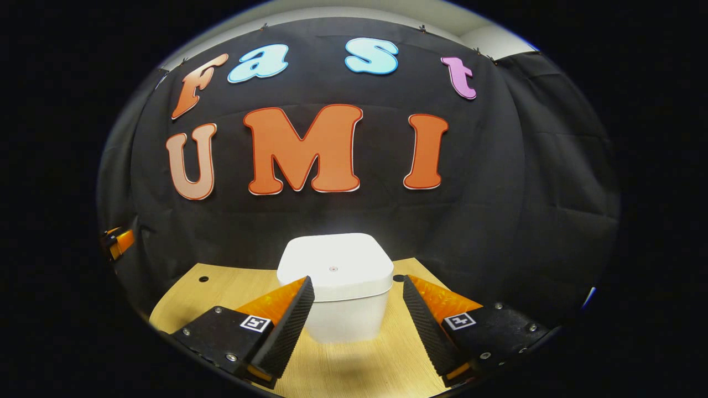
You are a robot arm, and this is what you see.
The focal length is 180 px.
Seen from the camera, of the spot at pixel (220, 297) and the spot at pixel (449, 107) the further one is the spot at pixel (449, 107).
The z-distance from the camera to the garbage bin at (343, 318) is 249 mm.
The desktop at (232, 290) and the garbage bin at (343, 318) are 501 mm apart.
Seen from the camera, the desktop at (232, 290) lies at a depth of 463 mm.
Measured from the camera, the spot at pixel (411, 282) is 125 mm away.
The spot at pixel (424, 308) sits 86 mm from the camera.
